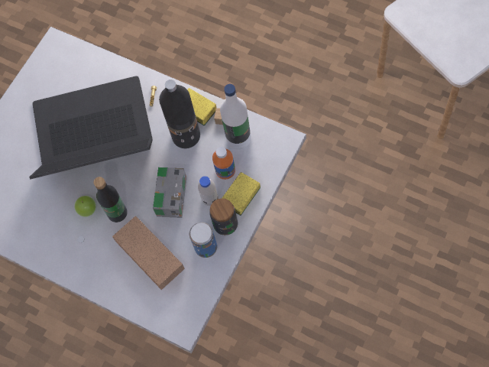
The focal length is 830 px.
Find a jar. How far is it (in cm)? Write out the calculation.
Location: (223, 216)
Opposite edges: (212, 219), (235, 213)
Apparent span = √((235 - 212)² + (219 - 213)²) = 24 px
Real span ≈ 6.8 cm
Distance = focal length × real span / apparent span = 830 × 6.8 / 24 = 235.2 cm
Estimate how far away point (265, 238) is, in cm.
334.9
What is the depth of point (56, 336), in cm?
325.3
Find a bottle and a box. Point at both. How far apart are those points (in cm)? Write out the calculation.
Bottle: at (179, 115), depth ≈ 233.6 cm
Box: at (148, 252), depth ≈ 235.8 cm
Gap across the image ≈ 39.7 cm
Depth gap = 235.8 - 233.6 = 2.2 cm
Total distance = √(gap across the image² + depth gap²) = √(39.7² + 2.2²) = 39.8 cm
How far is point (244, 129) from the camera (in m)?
2.42
